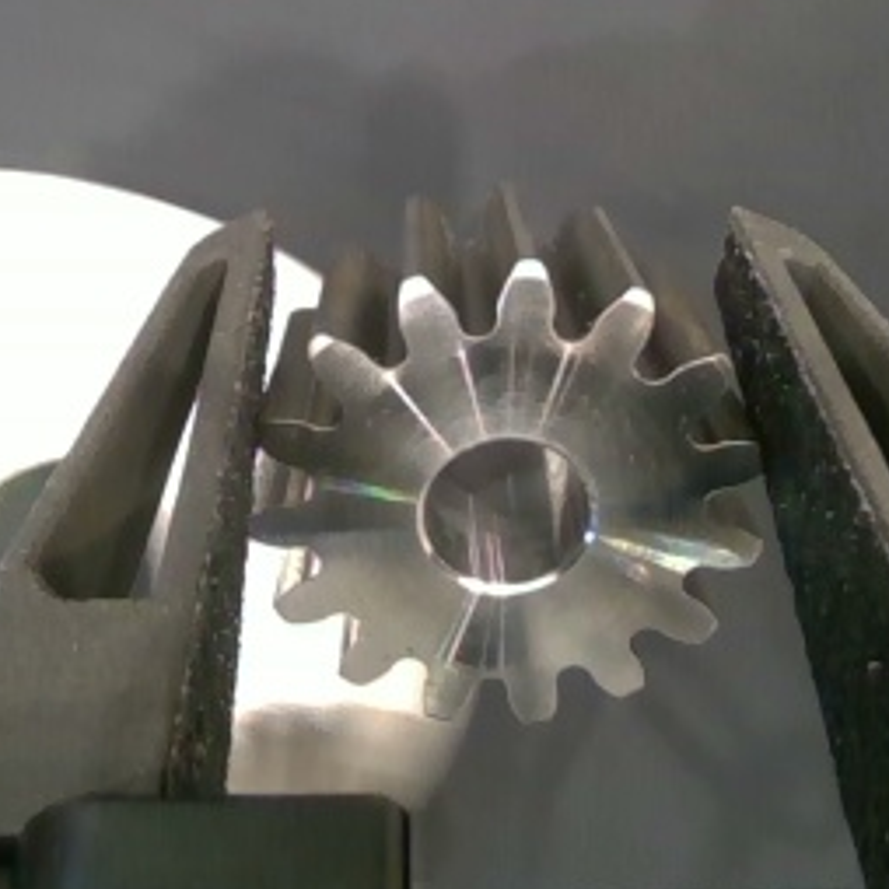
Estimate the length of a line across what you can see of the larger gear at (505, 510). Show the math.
True size: about 4.0 cm
Endpoints: (505, 281), (505, 684)
Apparent size = 684 - 281 = 403 px
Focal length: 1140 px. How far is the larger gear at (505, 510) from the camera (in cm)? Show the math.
Depth = focal length * true size / apparent size = 1140 * 4.0 / 403 = 11.3 cm
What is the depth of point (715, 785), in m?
0.213
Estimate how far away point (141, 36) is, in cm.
19.3
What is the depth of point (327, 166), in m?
0.196
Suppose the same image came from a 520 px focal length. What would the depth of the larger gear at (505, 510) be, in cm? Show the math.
Depth = focal length * true size / apparent size = 520 * 4.0 / 403 = 5.2 cm
